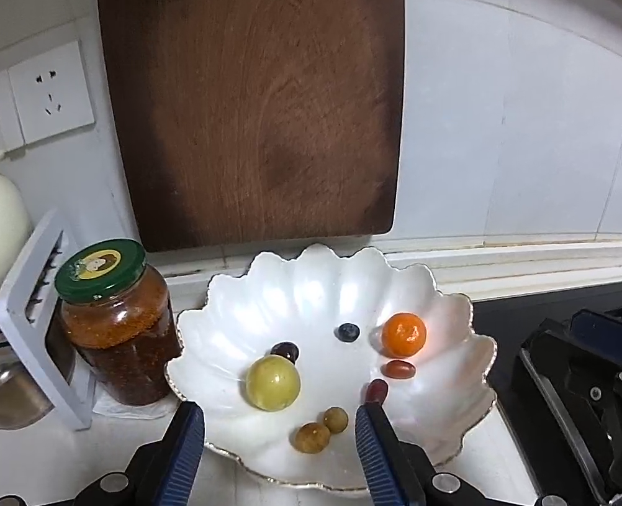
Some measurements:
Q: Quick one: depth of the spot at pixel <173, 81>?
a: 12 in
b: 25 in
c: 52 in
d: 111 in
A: a
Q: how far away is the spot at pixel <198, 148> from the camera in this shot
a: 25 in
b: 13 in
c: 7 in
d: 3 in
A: b
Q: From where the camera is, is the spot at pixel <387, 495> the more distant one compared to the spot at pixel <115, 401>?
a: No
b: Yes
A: a
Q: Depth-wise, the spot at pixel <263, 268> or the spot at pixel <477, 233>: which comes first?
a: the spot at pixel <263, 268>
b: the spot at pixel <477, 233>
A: a
